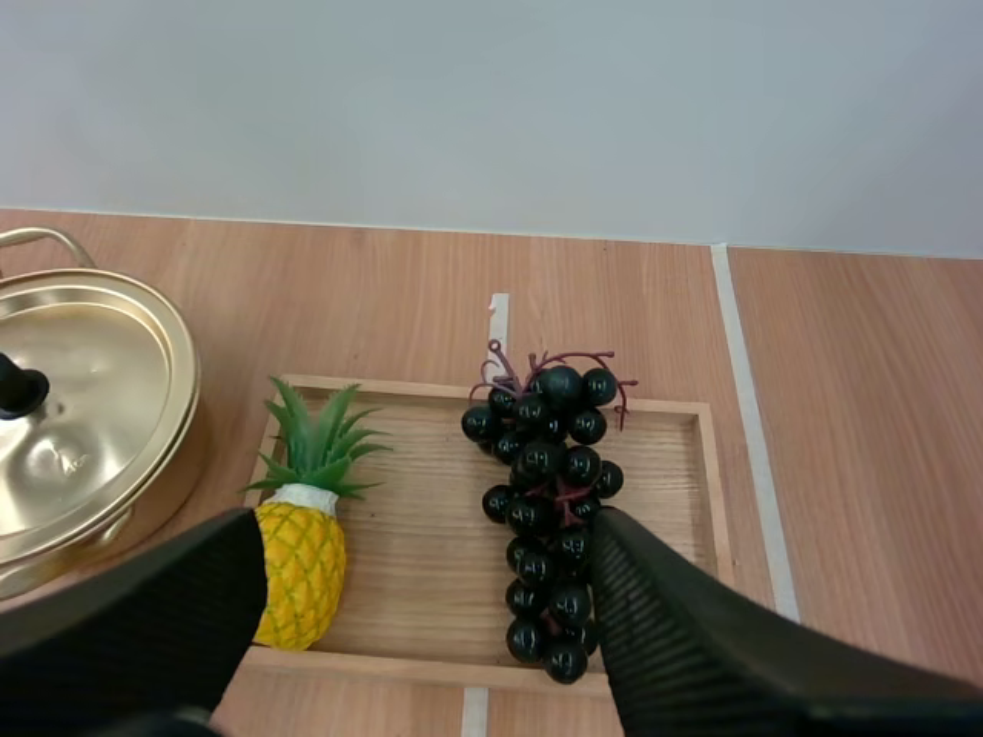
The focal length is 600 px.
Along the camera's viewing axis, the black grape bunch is 12.0 inches out.
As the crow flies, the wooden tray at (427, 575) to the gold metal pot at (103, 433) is 6.9 inches.
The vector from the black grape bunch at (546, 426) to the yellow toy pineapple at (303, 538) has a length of 5.0 inches.
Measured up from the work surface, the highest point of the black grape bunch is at 2.9 inches.
